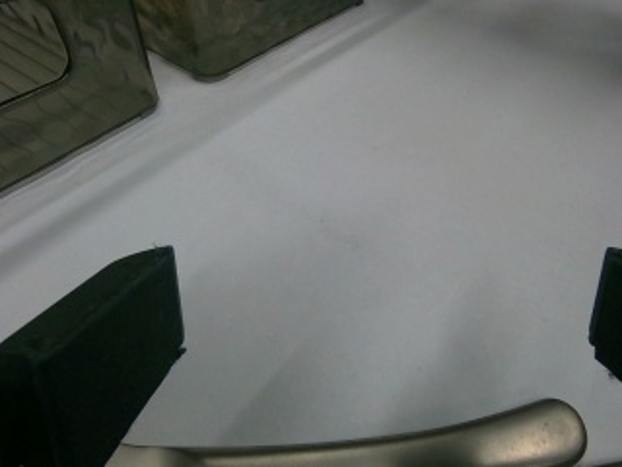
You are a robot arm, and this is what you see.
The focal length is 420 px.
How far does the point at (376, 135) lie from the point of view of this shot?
Around 203 mm

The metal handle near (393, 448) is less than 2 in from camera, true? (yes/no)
No

